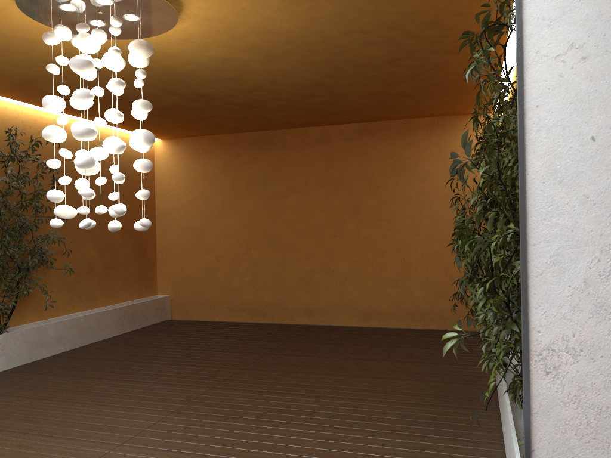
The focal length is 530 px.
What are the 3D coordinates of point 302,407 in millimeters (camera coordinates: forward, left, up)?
(4300, 22, -1452)

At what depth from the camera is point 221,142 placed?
8484 millimetres

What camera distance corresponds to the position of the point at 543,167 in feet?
5.92

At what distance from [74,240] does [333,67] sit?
426 centimetres

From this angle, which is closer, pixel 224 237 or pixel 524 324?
pixel 524 324

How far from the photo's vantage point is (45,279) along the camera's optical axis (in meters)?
6.57

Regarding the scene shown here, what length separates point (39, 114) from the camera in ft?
21.4

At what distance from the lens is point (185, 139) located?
28.5 ft

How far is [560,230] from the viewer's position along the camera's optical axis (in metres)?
1.79

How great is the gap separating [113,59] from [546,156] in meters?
2.81

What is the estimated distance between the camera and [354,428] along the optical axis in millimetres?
3838

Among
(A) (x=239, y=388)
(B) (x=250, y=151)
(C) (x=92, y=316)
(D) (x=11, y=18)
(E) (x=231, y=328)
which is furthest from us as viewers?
(B) (x=250, y=151)

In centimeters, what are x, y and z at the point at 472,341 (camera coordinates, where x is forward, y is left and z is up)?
(660, -209, -140)

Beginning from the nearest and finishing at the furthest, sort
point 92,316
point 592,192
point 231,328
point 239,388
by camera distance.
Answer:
point 592,192
point 239,388
point 92,316
point 231,328

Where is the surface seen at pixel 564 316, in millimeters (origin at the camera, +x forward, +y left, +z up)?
(1790, -875, -298)

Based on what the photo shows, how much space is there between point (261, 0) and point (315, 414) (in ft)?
10.1

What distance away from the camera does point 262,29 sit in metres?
4.06

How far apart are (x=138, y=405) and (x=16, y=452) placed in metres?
1.05

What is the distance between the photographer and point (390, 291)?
25.2 feet

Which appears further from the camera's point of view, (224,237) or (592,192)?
(224,237)

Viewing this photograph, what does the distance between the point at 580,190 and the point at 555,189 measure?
0.08 m

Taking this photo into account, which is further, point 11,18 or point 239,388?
point 239,388

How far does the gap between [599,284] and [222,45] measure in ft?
11.6
